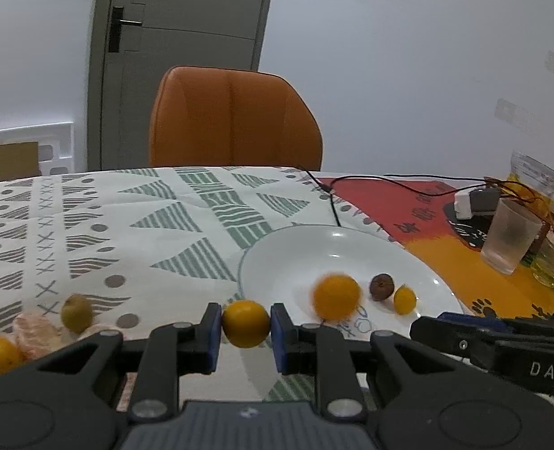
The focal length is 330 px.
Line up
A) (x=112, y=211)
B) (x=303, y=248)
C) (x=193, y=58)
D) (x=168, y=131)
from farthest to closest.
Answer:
1. (x=193, y=58)
2. (x=168, y=131)
3. (x=112, y=211)
4. (x=303, y=248)

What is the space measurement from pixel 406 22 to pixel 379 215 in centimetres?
78.6

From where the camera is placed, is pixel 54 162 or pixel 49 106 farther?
pixel 54 162

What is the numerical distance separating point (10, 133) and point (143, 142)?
71.7cm

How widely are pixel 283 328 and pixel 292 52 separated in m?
1.591

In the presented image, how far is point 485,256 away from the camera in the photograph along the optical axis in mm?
470

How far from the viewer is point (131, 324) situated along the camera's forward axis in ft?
0.759

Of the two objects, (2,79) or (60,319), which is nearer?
(60,319)

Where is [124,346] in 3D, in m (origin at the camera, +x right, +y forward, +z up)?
(-0.046, 0.088, -0.037)

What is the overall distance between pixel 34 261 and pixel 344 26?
1303mm

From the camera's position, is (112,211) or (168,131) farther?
(168,131)

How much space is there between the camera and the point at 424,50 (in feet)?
2.818

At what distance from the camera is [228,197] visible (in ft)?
1.483

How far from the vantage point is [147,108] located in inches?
60.18

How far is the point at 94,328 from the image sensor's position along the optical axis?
0.672 ft

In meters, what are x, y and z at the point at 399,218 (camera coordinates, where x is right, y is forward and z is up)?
(0.209, 0.541, 0.011)

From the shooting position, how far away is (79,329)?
20.6 cm

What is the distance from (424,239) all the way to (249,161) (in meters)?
0.523

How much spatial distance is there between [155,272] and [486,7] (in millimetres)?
1014

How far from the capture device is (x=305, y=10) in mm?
1308

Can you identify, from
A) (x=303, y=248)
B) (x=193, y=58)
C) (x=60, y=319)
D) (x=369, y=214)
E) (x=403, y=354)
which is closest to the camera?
(x=403, y=354)

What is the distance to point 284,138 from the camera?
88.2 centimetres

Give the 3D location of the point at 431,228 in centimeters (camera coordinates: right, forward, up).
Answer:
(27.0, 53.7, -0.5)
